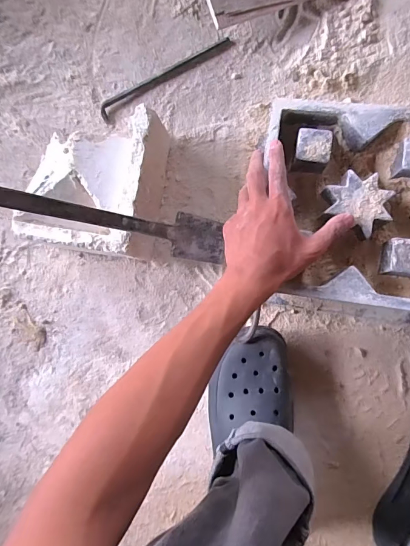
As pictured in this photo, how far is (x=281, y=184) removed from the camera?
1.279 feet

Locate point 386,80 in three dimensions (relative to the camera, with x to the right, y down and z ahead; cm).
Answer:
(27.1, -28.8, 53.1)

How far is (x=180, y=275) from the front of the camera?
1.836ft

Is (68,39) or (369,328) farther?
(68,39)

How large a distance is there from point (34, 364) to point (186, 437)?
26.8 centimetres

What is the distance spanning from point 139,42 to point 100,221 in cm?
34.1

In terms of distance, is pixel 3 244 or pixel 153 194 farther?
pixel 3 244

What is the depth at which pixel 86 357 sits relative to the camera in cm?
56.5

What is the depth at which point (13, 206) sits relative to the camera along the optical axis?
1.225ft

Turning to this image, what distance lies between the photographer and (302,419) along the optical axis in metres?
0.53

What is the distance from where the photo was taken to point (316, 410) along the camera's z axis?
0.52m

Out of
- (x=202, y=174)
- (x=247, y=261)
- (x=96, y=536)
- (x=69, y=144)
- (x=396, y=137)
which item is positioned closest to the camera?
(x=96, y=536)

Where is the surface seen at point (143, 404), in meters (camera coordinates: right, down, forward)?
(-0.044, 0.095, 0.260)

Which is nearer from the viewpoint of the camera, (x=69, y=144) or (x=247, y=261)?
(x=247, y=261)

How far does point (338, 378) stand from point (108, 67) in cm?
60.5

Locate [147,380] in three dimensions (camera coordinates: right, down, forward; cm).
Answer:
(-4.4, 8.2, 27.4)

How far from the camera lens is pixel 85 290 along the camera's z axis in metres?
0.57

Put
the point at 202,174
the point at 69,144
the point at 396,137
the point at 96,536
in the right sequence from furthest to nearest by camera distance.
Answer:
the point at 202,174 > the point at 69,144 > the point at 396,137 > the point at 96,536

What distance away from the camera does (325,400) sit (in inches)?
20.64

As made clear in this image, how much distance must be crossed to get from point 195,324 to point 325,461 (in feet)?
1.16

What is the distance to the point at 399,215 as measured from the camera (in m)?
0.44

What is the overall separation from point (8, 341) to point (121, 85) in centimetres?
45.6

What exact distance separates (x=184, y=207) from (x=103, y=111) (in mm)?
204
